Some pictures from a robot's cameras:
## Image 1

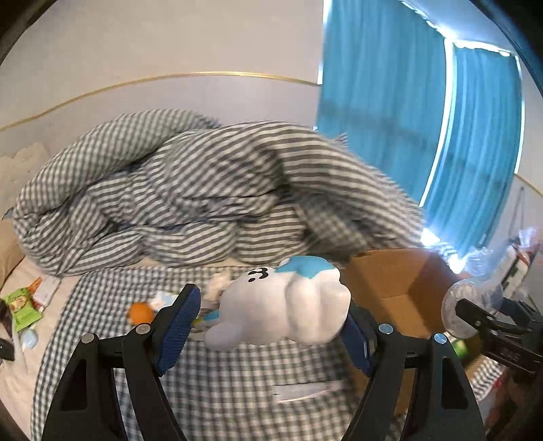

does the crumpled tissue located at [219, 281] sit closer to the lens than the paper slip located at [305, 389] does no
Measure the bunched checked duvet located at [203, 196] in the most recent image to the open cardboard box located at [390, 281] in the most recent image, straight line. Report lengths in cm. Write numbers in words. forty-six centimetres
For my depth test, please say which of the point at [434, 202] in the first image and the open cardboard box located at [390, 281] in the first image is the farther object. the point at [434, 202] in the first image
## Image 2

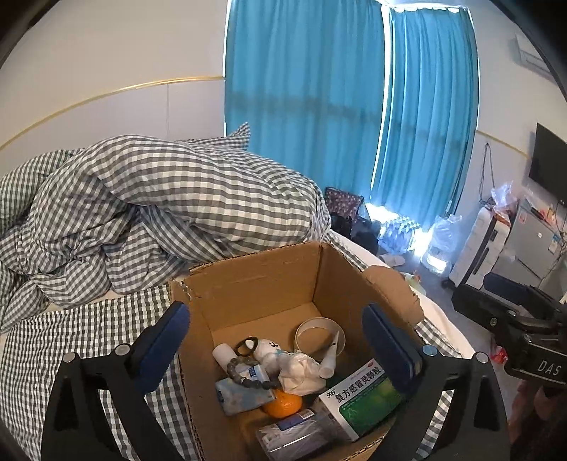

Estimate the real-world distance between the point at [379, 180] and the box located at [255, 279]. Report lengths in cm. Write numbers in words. two hundred twenty-one centimetres
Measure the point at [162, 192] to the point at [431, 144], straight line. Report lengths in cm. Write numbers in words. two hundred twelve centimetres
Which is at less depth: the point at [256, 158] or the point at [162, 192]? the point at [162, 192]
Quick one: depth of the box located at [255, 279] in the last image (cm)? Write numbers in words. thirty-four centimetres
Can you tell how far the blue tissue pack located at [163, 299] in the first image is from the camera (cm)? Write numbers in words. thirty-nine centimetres
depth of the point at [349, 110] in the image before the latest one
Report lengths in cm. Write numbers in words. one hundred twenty-five centimetres
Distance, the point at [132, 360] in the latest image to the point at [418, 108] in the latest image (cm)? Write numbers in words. two hundred thirty-four centimetres
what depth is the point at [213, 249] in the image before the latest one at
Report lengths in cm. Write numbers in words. fifty centimetres
